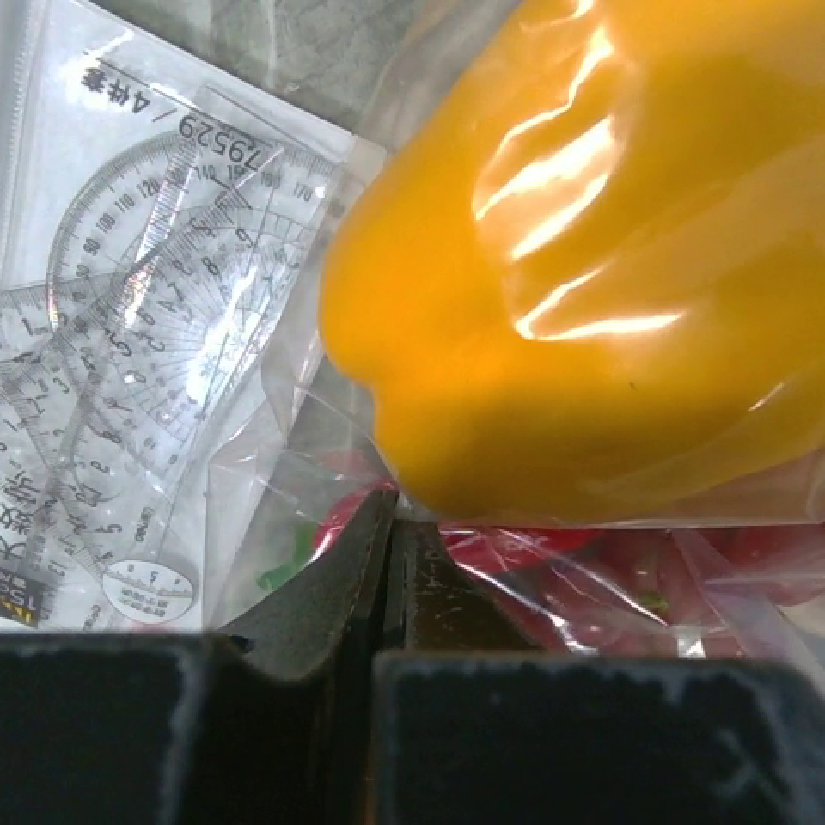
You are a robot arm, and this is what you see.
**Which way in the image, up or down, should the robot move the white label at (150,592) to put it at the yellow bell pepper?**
up

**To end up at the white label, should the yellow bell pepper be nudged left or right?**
left

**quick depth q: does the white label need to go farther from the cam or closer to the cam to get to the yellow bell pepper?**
closer

